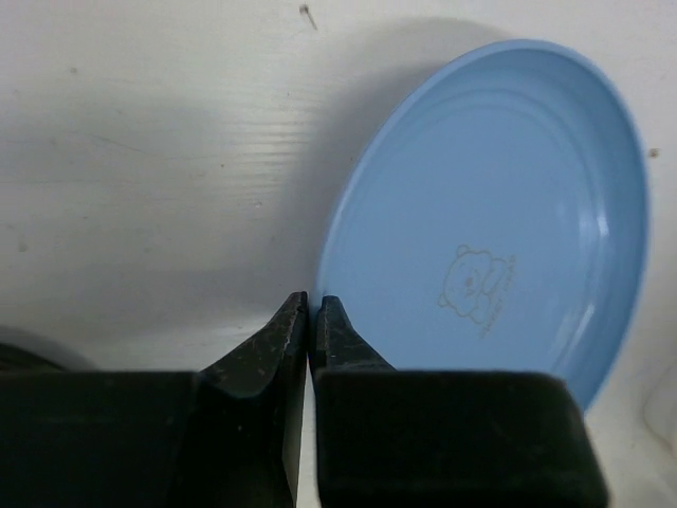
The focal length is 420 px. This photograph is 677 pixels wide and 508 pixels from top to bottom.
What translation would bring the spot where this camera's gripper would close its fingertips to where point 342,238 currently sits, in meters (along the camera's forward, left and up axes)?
(0.021, -0.010, 0.025)

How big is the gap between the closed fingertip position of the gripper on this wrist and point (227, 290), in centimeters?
5.2

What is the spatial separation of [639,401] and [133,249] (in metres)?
0.325

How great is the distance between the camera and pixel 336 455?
3.1cm

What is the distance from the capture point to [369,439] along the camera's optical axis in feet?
0.102

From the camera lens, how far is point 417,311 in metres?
0.195

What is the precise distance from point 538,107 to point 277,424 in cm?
18.1

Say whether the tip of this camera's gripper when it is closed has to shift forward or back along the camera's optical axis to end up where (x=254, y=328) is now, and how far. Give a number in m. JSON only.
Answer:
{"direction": "forward", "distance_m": 0.040}

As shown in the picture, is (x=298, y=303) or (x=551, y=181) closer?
(x=298, y=303)

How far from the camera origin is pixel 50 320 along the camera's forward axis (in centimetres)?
16.5

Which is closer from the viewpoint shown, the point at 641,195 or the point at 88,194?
the point at 88,194

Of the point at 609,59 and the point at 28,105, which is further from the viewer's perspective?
the point at 609,59

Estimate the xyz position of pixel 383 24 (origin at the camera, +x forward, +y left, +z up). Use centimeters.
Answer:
(17.7, -2.3, 10.0)

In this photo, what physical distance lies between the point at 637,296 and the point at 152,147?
0.825 feet

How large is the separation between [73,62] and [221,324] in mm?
116

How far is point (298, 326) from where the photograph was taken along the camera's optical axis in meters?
0.112

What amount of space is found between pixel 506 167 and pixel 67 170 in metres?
0.185

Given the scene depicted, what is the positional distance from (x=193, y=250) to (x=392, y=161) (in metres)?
0.091

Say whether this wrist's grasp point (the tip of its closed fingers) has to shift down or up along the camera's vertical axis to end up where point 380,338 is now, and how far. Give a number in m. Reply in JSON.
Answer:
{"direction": "down", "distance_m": 0.020}

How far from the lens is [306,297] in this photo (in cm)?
14.2

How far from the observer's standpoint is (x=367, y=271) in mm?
179

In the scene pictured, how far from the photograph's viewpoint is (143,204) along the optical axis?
0.543 feet

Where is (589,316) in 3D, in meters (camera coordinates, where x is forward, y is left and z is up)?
(0.233, -0.147, -0.033)

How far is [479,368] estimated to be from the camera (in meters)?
0.218

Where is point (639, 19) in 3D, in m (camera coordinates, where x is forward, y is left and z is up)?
(0.214, -0.160, 0.124)

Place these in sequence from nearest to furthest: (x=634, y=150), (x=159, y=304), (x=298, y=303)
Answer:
(x=298, y=303) < (x=159, y=304) < (x=634, y=150)

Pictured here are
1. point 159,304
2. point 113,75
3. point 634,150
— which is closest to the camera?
point 113,75
